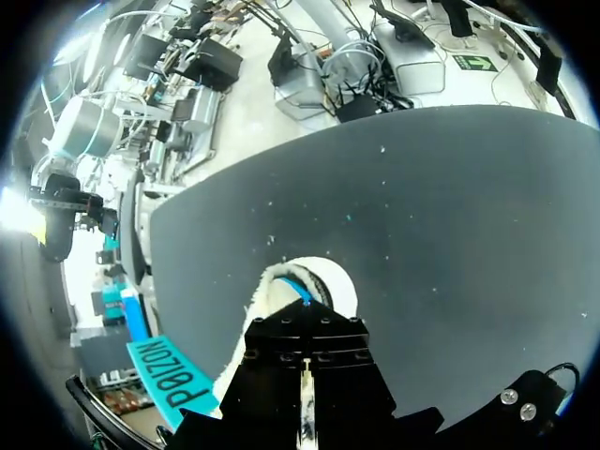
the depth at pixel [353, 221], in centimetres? Approx. 16.2 centimetres.
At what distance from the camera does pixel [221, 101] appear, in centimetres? Approx. 156.4 centimetres.
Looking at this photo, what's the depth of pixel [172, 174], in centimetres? Approx. 204.7 centimetres.
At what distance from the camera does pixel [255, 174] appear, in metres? Approx. 0.225 metres.
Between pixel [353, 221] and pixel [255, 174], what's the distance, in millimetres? Approx. 131 millimetres.
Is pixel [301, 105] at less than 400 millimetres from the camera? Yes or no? No.
